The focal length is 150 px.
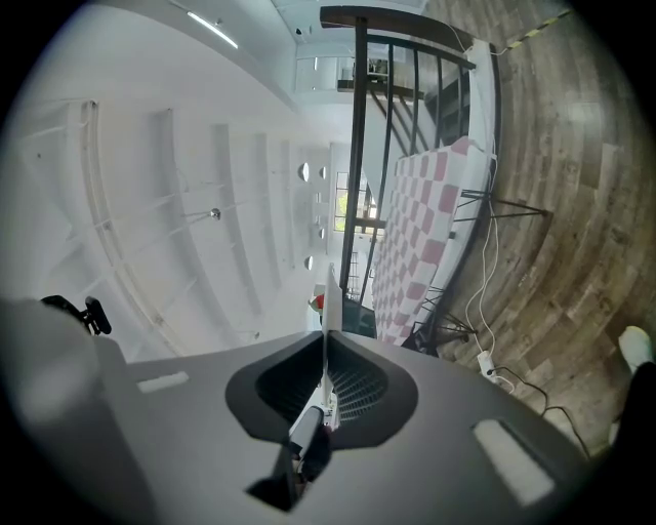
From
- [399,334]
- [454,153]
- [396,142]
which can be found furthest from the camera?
[396,142]

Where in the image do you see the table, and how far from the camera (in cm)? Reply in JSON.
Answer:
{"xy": [415, 236], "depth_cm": 59.3}

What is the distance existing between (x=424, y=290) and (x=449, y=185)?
1.347 feet

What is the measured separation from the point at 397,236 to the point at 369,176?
1786 mm

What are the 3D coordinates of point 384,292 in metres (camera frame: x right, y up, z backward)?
(0.358, -0.223, -0.962)

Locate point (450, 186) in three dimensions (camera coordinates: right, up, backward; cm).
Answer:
(37.2, 22.2, -38.2)

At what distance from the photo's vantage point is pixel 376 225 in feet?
3.915

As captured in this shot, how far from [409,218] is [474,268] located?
2.987 feet

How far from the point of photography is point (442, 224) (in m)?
0.443

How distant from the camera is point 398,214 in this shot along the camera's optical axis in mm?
829

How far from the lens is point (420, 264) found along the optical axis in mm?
537

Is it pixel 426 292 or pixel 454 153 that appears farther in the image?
pixel 426 292

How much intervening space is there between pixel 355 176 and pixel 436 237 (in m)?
0.778

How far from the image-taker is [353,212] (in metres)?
1.160

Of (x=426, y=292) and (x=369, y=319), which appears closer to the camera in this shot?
(x=426, y=292)

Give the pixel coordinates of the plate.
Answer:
(326, 304)

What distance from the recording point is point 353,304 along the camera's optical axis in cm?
141.0

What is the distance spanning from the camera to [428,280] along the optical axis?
0.552 m

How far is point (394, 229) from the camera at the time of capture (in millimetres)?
899
